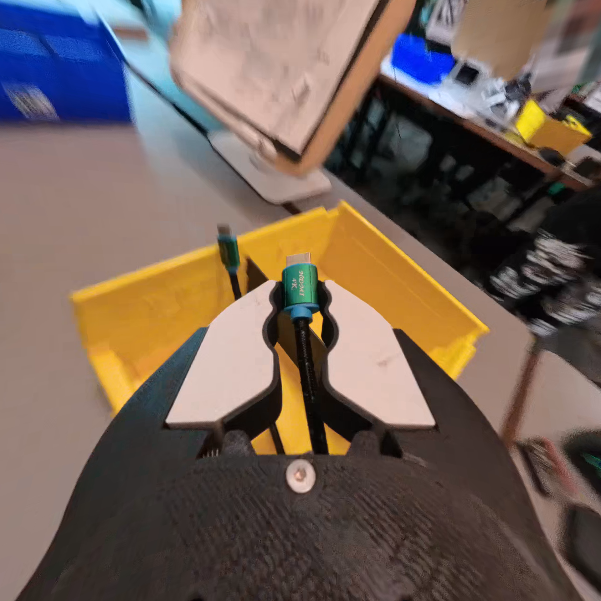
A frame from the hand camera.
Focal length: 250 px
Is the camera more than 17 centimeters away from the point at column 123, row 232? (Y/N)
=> Y.
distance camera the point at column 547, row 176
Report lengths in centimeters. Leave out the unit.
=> 110.4
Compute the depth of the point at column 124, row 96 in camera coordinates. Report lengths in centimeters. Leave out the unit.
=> 43.4
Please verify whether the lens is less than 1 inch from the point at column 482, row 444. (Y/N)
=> N.
